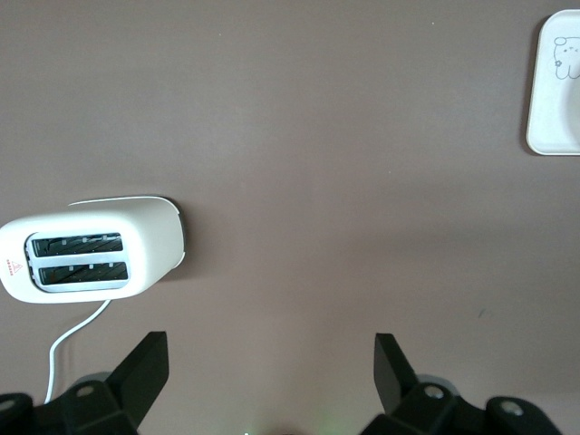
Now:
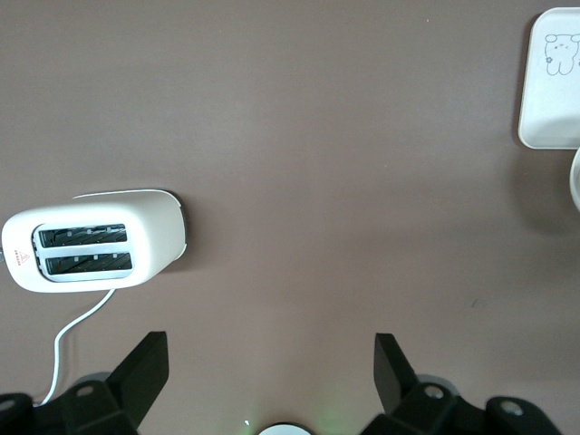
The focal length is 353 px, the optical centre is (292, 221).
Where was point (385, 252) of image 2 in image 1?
[389, 260]
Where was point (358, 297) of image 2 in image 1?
[361, 307]
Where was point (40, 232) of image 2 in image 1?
[33, 241]
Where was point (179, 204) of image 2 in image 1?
[178, 211]
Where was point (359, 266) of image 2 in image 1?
[362, 275]
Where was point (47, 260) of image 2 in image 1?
[40, 270]
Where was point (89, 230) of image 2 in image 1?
[84, 238]
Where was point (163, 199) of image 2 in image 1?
[161, 207]
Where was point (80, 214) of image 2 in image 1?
[74, 222]
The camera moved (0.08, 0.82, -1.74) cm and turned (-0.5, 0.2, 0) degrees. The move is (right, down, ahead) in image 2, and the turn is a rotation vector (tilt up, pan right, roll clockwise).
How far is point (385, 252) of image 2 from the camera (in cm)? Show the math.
Match in image 1: (389, 260)
Lens distortion: small
Without the rotation = (389, 260) rotated by (0.5, -0.2, 0) degrees = (388, 257)
Disparity in y = 257 - 252 = 5 px, too small to triangulate
Depth ≈ 65.7 cm
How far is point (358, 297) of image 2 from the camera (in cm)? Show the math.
Match in image 1: (361, 307)
Lens distortion: small
Without the rotation = (361, 307) rotated by (0.5, -0.2, 0) degrees = (360, 304)
Disparity in y = 304 - 297 = 7 px, too small to triangulate
Depth ≈ 67.6 cm
